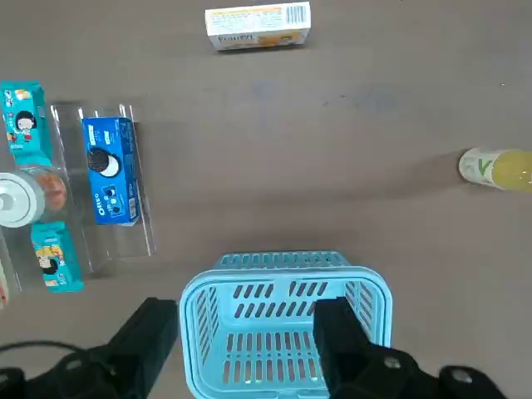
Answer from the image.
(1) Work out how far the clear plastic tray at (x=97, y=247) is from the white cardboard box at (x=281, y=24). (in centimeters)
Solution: 52.8 centimetres.
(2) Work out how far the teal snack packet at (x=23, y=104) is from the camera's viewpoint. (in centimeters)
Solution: 46.2 centimetres.
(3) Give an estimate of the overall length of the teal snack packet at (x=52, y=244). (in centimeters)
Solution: 11.9 centimetres.
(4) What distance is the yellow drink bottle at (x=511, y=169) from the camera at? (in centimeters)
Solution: 49.2 centimetres.
